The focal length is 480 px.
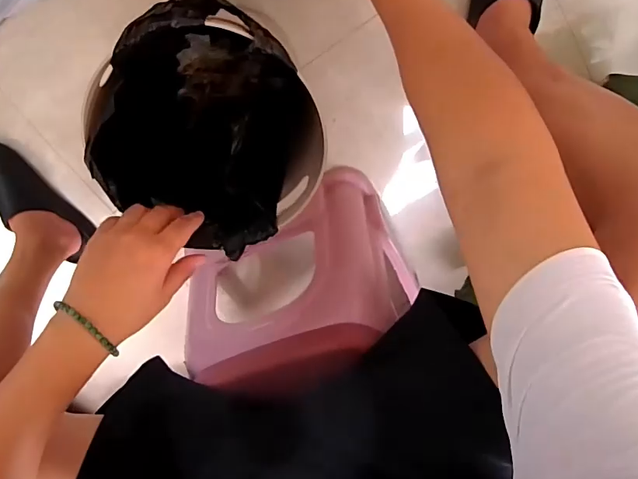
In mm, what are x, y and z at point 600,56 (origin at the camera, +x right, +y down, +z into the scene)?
(503, -291, 682)

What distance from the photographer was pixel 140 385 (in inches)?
20.73

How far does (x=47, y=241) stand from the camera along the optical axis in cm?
64.8

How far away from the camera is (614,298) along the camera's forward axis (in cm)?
20.8

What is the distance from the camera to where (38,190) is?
714 mm

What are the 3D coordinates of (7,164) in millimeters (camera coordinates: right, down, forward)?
(-512, -112, 662)

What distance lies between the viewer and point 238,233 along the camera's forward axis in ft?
1.524

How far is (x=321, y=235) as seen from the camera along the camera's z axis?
654 millimetres

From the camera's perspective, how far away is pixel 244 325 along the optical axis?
23.84 inches

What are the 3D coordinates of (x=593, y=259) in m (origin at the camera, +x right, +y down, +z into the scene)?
(0.142, 0.015, 0.217)

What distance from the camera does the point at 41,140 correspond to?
0.678m

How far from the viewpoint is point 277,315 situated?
590 millimetres
